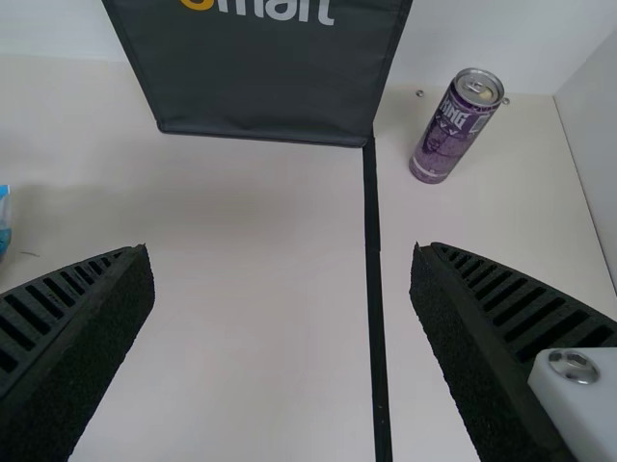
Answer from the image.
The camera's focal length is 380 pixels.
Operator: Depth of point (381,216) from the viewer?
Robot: 0.496 m
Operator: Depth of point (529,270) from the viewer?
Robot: 0.478 m
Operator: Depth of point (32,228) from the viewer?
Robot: 0.455 m
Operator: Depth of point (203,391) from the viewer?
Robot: 0.393 m
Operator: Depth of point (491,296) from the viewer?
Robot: 0.085 m
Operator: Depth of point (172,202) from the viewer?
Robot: 0.483 m
